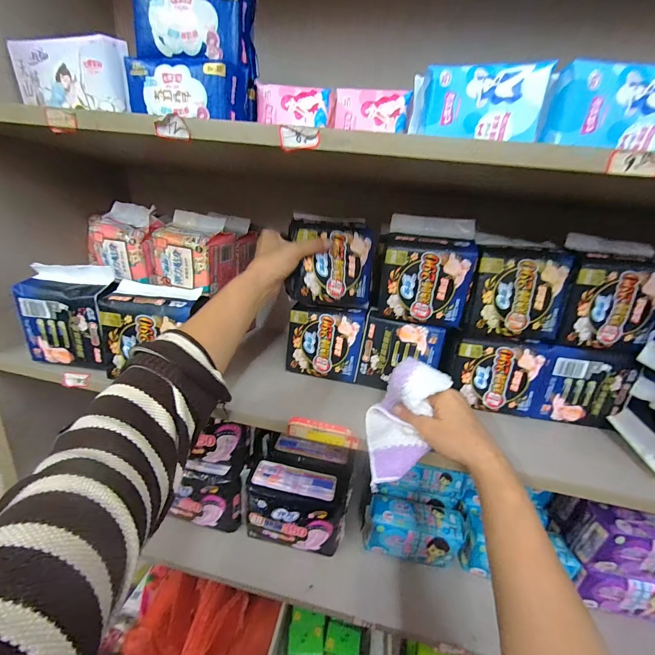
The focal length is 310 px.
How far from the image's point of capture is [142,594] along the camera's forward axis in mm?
592

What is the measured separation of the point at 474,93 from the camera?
0.991 ft

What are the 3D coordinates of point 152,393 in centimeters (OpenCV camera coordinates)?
(-14.8, 5.6, 26.0)

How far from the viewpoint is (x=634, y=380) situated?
1.330 feet

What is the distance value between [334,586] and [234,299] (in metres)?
0.48

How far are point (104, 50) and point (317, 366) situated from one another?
475 mm

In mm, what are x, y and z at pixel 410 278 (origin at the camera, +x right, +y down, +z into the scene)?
(110, -64, 404)

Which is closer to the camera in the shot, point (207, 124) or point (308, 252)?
point (207, 124)

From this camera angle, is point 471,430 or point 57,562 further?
point 471,430

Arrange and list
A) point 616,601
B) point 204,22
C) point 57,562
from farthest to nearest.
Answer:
point 616,601 → point 204,22 → point 57,562

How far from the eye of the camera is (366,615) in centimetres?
46.6

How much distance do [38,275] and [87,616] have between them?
16.87 inches

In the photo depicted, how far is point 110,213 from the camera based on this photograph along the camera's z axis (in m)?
0.49

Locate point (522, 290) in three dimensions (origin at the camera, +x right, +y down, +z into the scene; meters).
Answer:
(0.249, -0.047, 0.391)

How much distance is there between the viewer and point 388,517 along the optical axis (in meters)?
0.52

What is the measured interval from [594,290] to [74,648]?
1.768 feet

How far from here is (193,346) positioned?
295 mm

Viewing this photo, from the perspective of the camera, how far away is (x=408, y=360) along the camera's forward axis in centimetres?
37.0

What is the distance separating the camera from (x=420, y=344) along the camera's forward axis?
440 mm

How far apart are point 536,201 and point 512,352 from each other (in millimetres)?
210

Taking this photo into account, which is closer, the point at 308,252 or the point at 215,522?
the point at 308,252

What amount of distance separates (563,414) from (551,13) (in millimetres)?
918

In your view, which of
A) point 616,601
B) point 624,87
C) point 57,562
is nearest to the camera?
point 57,562
